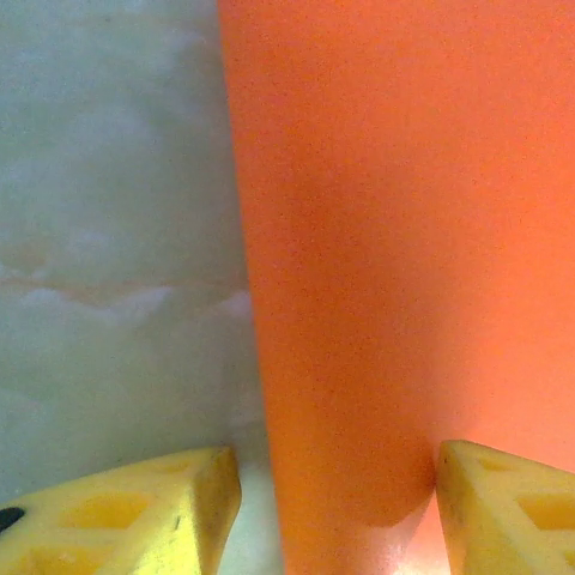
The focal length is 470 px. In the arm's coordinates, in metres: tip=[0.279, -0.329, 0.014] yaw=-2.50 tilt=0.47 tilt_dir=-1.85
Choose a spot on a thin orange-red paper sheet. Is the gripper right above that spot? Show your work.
Thin orange-red paper sheet: at (434, 150)
Spot straight below the gripper: (331, 434)
Gap right in the picture ≈ 0.020 m
Gap up in the picture ≈ 0.056 m
Picture right, in the arm's axes = (cos(yaw), sin(yaw)) = (cos(-2.50), sin(-2.50)) = (-0.801, -0.598)
Picture up, in the arm's axes = (-sin(yaw), cos(yaw)) = (0.598, -0.801)
Move = gap right × picture right + gap up × picture up = 0.020 × (-0.801, -0.598) + 0.056 × (0.598, -0.801) = (0.017, -0.057) m
Goal = tip + move = (0.279, -0.329) + (0.017, -0.057) = (0.296, -0.386) m
Distance to move = √(0.017² + (-0.057)²) = 0.059 m
Lined up (within 0.02 m)? 0.059 ≥ 0.02, so no
